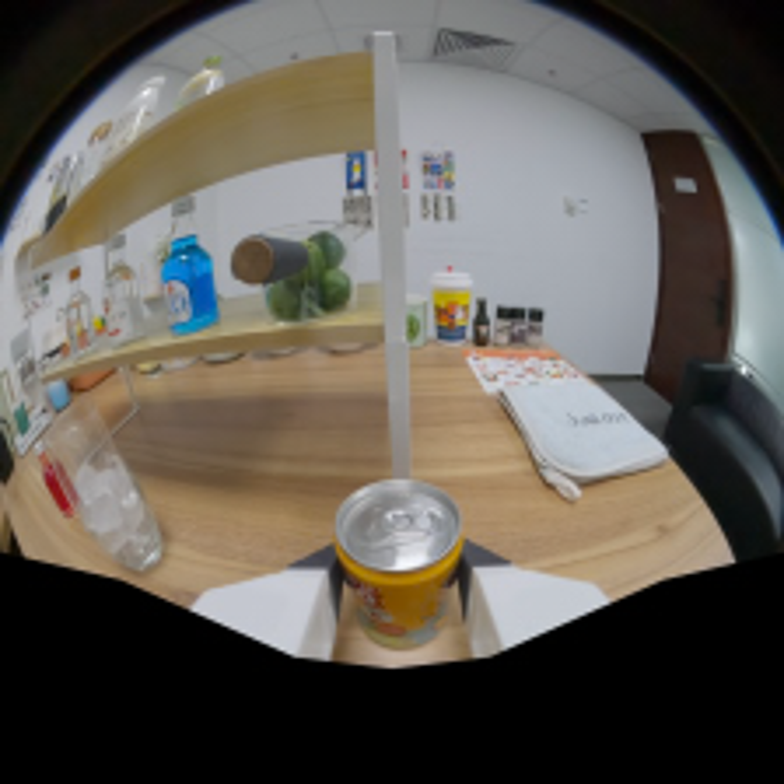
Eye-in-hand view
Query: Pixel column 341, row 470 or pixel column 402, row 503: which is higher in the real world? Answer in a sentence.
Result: It's pixel column 402, row 503.
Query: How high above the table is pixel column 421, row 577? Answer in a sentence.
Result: It's 3.5 in up.
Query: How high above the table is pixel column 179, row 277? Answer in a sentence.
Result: It's 7.8 in up.
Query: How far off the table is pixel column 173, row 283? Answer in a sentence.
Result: It's 7.7 in up.
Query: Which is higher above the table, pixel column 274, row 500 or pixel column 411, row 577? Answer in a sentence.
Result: It's pixel column 411, row 577.
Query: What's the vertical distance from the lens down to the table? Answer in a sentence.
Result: It's 7.7 in up.
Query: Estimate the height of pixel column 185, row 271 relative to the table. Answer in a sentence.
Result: Its height is 8.0 in.
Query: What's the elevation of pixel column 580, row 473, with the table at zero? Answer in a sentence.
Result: It's 0.7 in up.
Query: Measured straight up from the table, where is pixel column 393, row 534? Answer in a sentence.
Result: It's 3.8 in up.
